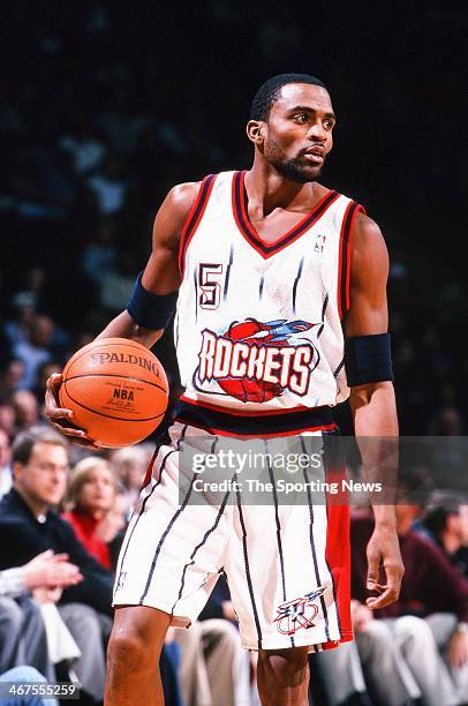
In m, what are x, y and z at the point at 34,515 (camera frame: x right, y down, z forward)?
(-0.86, 0.69, 9.04)

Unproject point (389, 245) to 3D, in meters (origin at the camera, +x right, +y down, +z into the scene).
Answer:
(1.27, -0.89, 17.37)

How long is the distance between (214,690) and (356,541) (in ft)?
3.82

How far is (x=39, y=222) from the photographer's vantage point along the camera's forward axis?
16.1m

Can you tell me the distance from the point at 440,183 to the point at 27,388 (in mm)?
6100

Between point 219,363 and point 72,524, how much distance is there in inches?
150

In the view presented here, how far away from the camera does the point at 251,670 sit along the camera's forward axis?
9832mm

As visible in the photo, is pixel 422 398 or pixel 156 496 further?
pixel 422 398

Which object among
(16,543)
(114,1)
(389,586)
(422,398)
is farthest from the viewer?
(114,1)

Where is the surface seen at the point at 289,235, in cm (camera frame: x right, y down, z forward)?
(16, -33, 601)

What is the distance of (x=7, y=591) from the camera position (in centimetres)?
846

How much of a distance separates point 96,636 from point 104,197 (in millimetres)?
8927

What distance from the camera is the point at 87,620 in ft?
29.1

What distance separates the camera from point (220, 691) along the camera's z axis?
31.3 feet

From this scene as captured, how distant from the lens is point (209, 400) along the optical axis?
5976 millimetres

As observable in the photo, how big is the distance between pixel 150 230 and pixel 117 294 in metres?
0.86

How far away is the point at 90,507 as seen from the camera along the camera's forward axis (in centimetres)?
973

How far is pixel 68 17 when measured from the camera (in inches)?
734

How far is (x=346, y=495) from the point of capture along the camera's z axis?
20.0 feet

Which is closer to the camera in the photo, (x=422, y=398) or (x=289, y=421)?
(x=289, y=421)

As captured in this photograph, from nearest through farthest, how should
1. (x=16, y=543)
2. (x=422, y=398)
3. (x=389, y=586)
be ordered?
1. (x=389, y=586)
2. (x=16, y=543)
3. (x=422, y=398)

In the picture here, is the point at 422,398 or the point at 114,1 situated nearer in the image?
the point at 422,398

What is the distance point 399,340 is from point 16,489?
7.45 m
